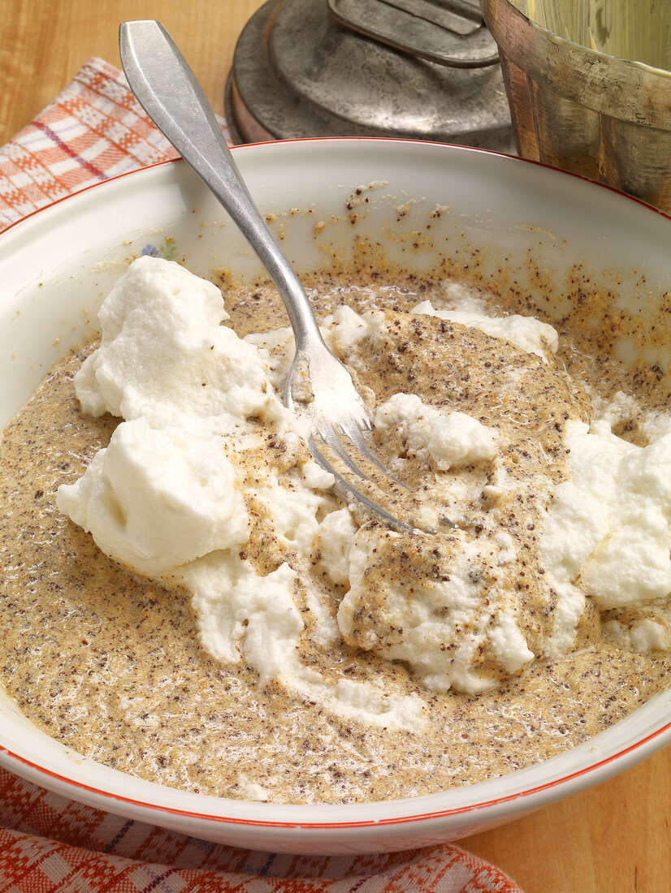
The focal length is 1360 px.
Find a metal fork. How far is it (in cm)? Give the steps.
Location: (230, 187)
Edge pixels: (136, 23), (401, 530)
Size in pixels = sqrt((401 - 136)^2 + (530 - 23)^2) = 572 px
Real size ≈ 16.5 cm
Distance from the camera = focal length * real size / size in pixels = 1360 * 16.5 / 572 = 39.2 cm
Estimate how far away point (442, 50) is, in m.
0.462
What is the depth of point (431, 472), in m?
0.345
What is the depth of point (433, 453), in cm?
34.4
